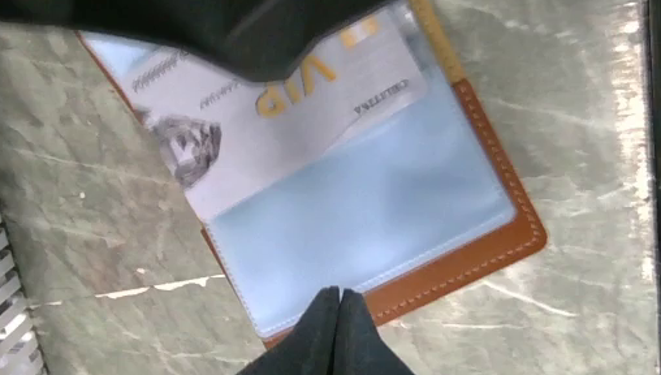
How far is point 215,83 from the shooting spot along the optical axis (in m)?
0.18

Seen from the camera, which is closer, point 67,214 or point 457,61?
point 457,61

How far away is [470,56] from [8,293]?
0.20 metres

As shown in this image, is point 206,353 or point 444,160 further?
point 206,353

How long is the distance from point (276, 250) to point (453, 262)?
60mm

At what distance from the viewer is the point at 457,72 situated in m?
0.18

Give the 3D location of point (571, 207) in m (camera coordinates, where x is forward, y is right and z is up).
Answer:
(0.191, 0.084, -0.007)

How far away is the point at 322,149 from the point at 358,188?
17 millimetres

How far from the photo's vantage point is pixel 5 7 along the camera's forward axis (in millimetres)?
86

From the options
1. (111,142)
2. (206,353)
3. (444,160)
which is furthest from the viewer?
(206,353)

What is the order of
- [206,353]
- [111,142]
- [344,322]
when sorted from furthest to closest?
[206,353]
[111,142]
[344,322]

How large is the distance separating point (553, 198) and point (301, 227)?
0.288ft

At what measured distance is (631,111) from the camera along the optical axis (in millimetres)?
177

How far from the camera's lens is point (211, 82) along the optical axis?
0.594ft

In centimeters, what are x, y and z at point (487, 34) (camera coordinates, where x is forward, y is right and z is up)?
(17.7, 4.9, 4.8)

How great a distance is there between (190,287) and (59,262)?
0.182ft

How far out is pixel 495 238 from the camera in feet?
0.55

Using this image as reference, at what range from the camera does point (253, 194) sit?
7.45 inches

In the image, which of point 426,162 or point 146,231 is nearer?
point 426,162

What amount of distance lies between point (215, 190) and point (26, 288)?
11.0 centimetres

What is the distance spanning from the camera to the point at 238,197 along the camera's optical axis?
0.625 ft

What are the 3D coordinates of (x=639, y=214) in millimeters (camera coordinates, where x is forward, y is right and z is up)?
(188, 107, -9)

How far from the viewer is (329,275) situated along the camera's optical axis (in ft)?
0.61
